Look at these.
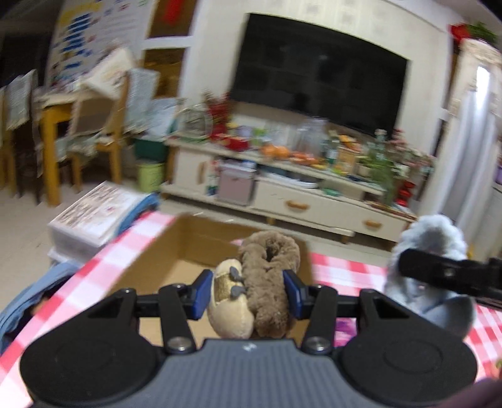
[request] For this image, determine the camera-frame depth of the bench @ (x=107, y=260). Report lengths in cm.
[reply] 34.6 cm
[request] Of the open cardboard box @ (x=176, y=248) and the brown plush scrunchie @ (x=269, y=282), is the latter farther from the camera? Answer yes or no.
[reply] No
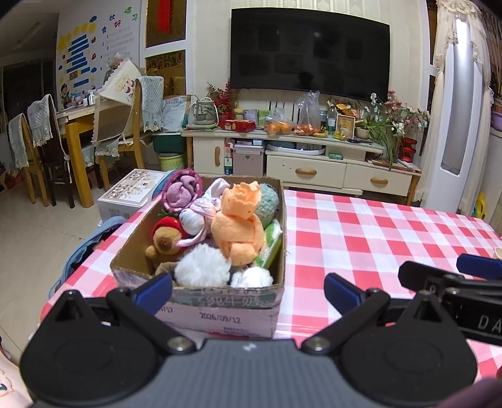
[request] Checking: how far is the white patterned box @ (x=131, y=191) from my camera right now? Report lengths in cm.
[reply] 63.7 cm
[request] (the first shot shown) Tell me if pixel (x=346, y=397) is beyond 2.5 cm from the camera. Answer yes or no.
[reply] Yes
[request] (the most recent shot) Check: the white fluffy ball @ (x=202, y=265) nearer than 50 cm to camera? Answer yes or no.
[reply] Yes
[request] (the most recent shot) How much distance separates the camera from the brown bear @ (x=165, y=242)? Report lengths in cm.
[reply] 31.3 cm
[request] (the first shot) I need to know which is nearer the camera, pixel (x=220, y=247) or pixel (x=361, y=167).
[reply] Pixel (x=220, y=247)
